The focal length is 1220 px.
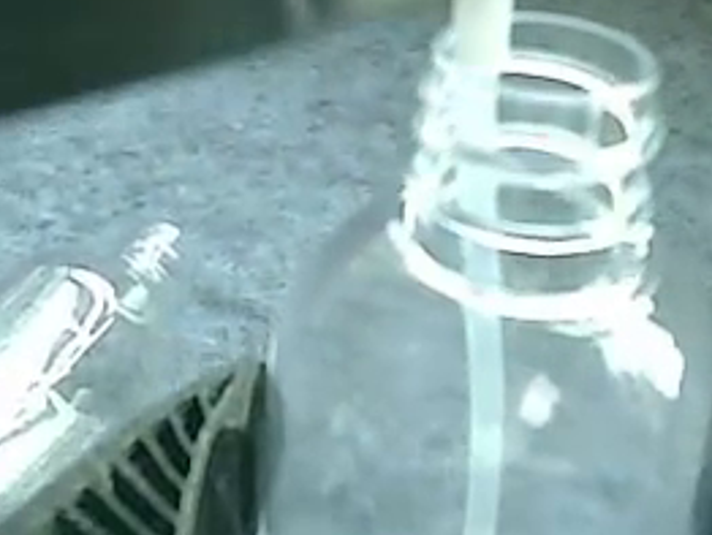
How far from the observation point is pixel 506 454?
0.361 ft

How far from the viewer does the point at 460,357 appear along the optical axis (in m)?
0.11

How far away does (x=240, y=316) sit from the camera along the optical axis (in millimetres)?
277

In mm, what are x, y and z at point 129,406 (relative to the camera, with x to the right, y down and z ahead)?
(-46, 28, 256)

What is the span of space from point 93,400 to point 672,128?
0.18 m

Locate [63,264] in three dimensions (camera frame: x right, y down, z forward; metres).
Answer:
(-0.067, -0.001, 0.287)

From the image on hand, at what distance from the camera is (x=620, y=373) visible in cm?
10.9

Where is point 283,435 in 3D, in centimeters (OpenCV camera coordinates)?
(-0.7, 1.6, 12.2)

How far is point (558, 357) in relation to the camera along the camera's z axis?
107 millimetres

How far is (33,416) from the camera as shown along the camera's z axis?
253 mm

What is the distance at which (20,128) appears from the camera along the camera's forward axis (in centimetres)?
32.4

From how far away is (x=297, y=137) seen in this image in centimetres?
32.8

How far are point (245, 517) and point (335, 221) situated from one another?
181 millimetres

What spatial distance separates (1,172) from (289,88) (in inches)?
3.22

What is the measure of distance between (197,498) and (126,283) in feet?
0.59

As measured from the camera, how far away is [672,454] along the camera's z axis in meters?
0.11
